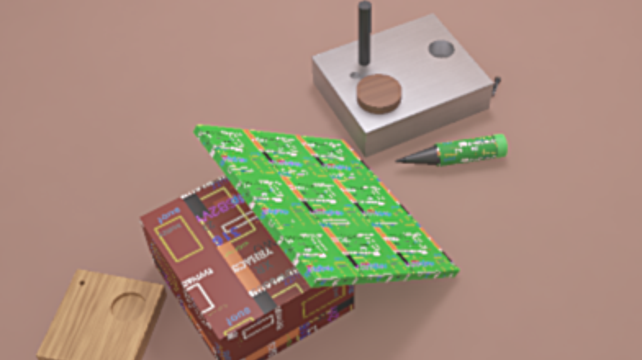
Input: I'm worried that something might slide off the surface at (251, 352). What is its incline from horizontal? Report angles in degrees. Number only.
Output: 90
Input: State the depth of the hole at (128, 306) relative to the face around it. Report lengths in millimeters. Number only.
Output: 5
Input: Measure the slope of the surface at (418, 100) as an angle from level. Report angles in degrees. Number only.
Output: 1
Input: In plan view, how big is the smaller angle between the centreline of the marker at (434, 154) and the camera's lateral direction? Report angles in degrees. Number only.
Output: 10
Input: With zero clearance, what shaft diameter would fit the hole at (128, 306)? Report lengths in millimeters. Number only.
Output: 25
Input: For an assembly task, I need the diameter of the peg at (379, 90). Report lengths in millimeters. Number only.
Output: 37
